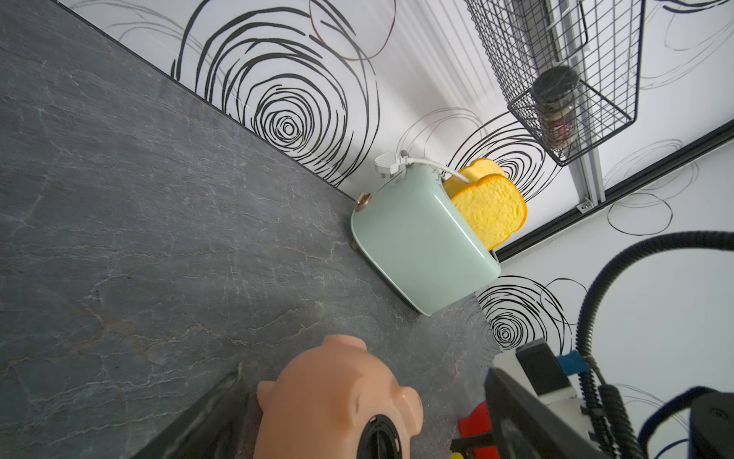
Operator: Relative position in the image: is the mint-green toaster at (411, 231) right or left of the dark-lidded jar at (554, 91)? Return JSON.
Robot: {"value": "left"}
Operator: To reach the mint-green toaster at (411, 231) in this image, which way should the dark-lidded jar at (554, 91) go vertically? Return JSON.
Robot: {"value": "down"}
